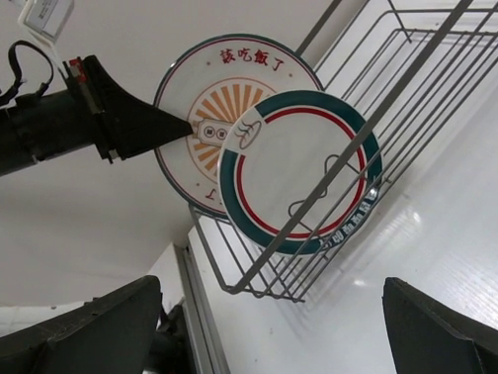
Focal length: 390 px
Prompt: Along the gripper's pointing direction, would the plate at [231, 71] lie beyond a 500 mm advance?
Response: no

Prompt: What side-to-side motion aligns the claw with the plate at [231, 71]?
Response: left: 5 cm

